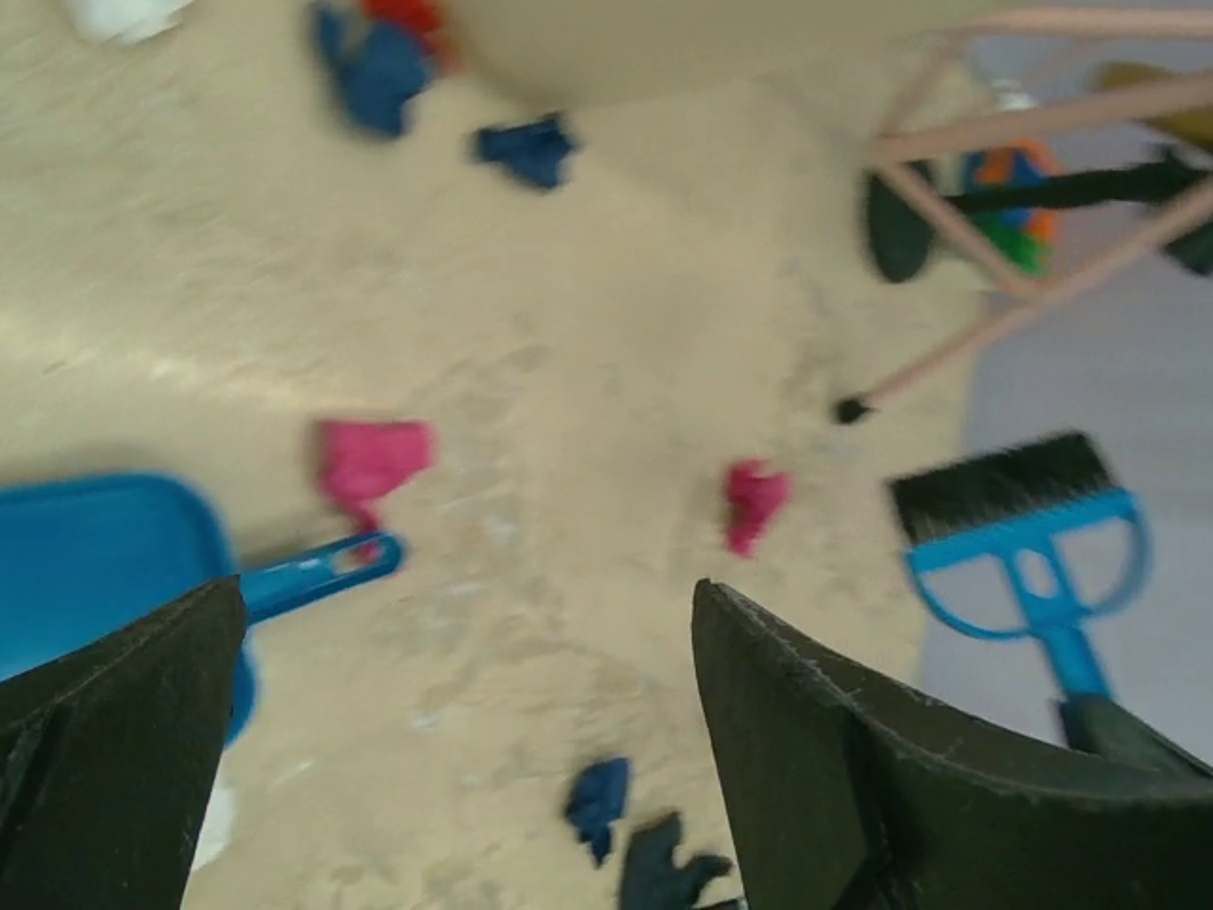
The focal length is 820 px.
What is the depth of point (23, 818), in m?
0.08
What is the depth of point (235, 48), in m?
0.31
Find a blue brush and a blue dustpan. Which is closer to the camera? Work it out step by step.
Blue brush: pixel (986, 507), depth ≈ 35.1 cm
Blue dustpan: pixel (4, 573), depth ≈ 28.0 cm
Comparison: 28.0 < 35.1
Answer: blue dustpan
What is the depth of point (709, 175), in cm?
49.7
